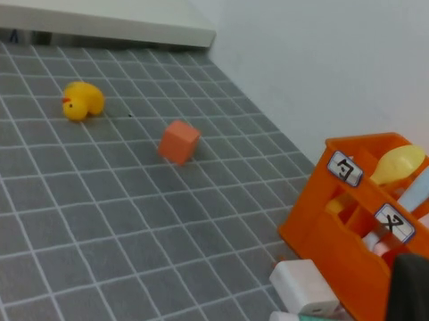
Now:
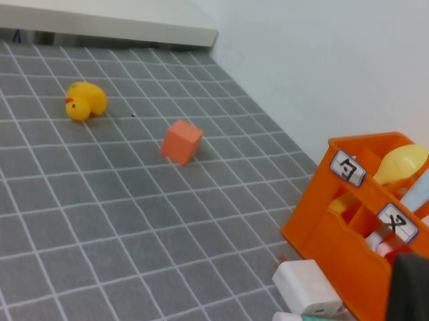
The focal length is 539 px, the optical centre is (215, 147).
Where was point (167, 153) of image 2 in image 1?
[164, 153]
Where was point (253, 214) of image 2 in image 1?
[251, 214]
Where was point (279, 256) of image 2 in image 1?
[276, 256]
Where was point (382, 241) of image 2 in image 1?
[379, 241]
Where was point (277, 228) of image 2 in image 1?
[275, 228]
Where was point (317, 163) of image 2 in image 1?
[314, 163]
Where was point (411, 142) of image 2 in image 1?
[408, 142]
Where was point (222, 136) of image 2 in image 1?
[219, 137]
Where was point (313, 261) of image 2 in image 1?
[310, 261]
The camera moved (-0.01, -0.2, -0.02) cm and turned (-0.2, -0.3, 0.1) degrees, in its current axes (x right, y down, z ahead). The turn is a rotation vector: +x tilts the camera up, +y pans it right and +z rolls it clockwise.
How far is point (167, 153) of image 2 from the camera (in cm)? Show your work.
In image 1: (164, 153)
Lens distortion: small
With the camera's turn undone = (164, 153) rotated by (0.2, 0.3, -0.1) degrees = (167, 151)
Disparity in y = 151 - 153 = -2 px, too small to triangulate
Depth by eye ~ 64.5 cm
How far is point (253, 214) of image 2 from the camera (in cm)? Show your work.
In image 1: (251, 214)
Lens distortion: small
With the camera's turn undone = (251, 214) rotated by (0.2, 0.3, -0.1) degrees = (254, 212)
Disparity in y = 212 - 214 = -2 px, too small to triangulate
Depth by eye ~ 60.6 cm
